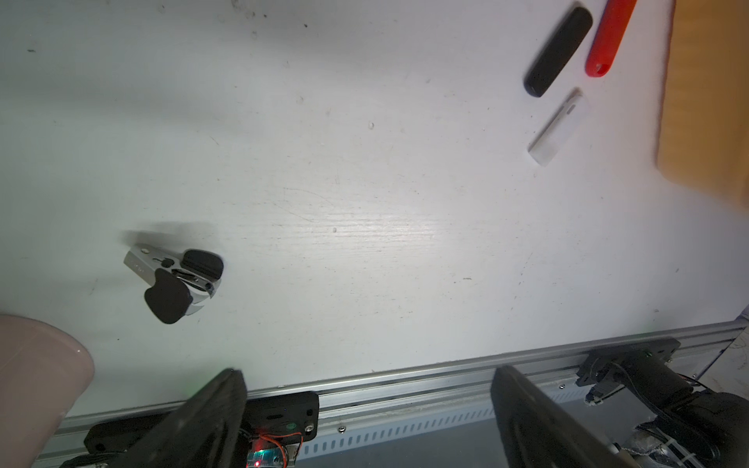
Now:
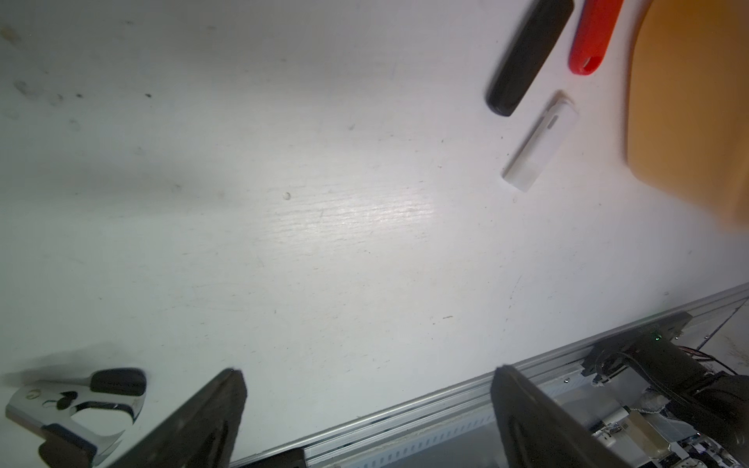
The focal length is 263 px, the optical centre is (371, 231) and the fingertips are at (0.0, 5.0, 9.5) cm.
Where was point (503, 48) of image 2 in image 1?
[540, 45]
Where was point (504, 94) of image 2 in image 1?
[537, 80]
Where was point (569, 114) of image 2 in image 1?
[584, 106]
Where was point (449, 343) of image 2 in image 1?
[464, 309]
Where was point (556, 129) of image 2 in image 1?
[573, 116]
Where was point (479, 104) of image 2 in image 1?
[518, 85]
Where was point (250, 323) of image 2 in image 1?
[314, 236]
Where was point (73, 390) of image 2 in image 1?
[171, 259]
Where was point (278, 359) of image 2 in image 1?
[325, 281]
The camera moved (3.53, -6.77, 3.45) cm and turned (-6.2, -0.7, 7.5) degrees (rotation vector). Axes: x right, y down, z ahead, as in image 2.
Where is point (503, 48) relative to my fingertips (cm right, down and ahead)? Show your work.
In image 1: (540, 45)
Lens distortion: small, but non-square pixels can throw off triangulation
Depth by eye ≈ 13.0 cm
Right of the camera ≈ 6.5 cm
Down from the camera ≈ -8.5 cm
Offset = (right, down, depth) - fingertips = (6.5, -8.5, 13.0) - (0.0, 5.0, 9.5) = (6.5, -13.5, 3.5) cm
Is that point where the fingertips would close? no
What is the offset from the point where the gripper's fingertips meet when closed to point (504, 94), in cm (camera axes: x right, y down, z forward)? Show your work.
In image 1: (537, 80)
Lens distortion: small
Without the rotation = (537, 80) rotated by (6.2, 0.7, -7.5) degrees = (530, 15)
Shift in y = 15 - 94 = -79 px
Pixels from centre = 15 - 231 = -216 px
Depth = (focal length · move down - pixels from centre · move ahead) / shift = (263 · (-6.77) - (-216) · 3.45) / (-79) = (-1780.51 - (-745.2)) / (-79) = -1035.31 / (-79) = 13.1 cm
Right of the camera ≈ 6.6 cm
Down from the camera ≈ -6.4 cm
Offset = (right, down, depth) - fingertips = (6.6, -6.4, 13.1) - (0.0, 5.0, 9.5) = (6.6, -11.4, 3.6) cm
Is that point where the fingertips would close? no
